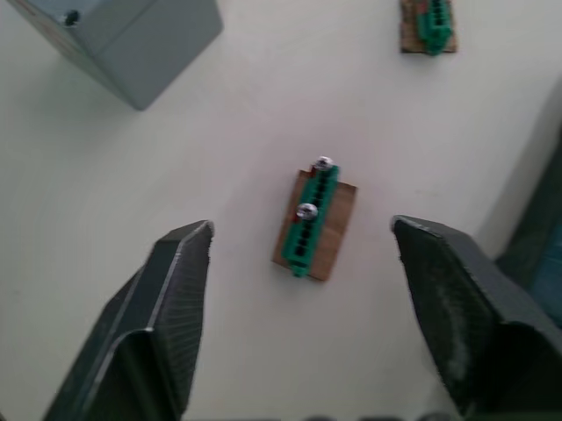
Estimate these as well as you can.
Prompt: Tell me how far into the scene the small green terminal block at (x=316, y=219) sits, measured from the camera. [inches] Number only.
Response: 5.8

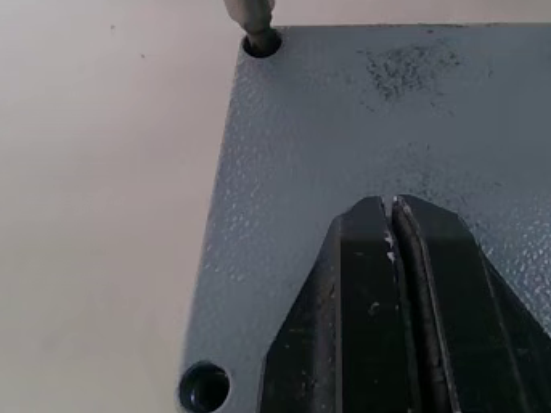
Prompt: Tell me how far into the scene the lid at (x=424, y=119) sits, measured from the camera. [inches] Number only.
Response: 4.3

